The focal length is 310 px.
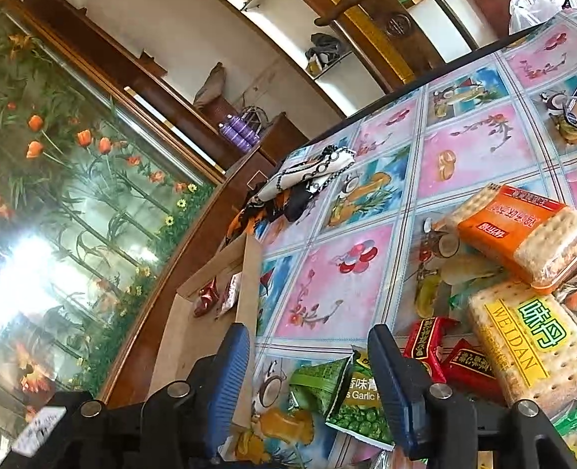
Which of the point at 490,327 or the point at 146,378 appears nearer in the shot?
the point at 490,327

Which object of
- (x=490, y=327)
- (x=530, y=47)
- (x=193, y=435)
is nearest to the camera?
(x=193, y=435)

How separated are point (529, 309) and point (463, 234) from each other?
81 mm

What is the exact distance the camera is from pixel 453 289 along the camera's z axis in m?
0.194

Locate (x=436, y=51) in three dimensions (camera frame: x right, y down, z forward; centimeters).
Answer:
(47.6, -61.5, 79.8)

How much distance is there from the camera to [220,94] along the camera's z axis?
1.704m

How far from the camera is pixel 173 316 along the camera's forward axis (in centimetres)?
50.8

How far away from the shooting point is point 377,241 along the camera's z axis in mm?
295

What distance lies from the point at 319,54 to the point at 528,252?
1471mm

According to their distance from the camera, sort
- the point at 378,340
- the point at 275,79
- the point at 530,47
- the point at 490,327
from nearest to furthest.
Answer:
the point at 378,340
the point at 490,327
the point at 530,47
the point at 275,79

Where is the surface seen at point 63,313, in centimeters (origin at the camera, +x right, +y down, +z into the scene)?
(-87.4, 28.6, 92.1)

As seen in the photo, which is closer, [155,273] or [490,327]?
[490,327]

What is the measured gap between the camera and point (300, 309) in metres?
0.319

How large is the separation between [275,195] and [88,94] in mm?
1374

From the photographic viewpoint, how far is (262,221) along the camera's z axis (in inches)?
23.29

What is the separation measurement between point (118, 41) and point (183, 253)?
5.562 ft

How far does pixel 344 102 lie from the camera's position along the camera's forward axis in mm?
1467

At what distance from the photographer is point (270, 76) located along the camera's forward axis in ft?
5.302

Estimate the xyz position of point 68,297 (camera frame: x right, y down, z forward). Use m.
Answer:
(-0.861, 0.229, 0.955)

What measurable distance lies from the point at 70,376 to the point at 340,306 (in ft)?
3.754

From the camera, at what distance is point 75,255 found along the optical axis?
3.366ft

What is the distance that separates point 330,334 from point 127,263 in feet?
3.803

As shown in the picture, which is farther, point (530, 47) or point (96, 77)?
point (96, 77)
